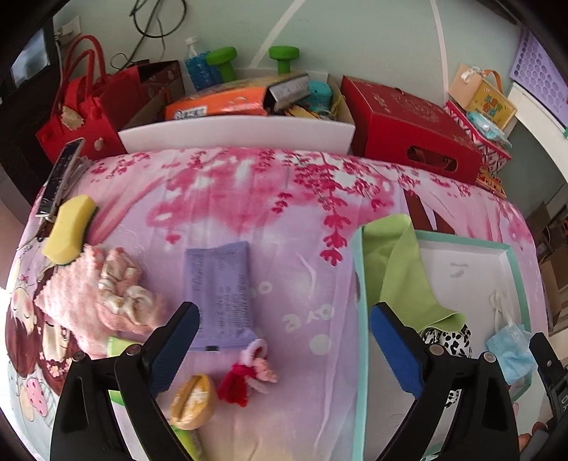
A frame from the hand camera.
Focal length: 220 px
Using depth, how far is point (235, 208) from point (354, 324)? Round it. 0.17m
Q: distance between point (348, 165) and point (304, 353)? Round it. 0.25m
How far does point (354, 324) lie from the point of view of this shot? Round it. 0.18m
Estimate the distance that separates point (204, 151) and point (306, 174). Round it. 0.16m
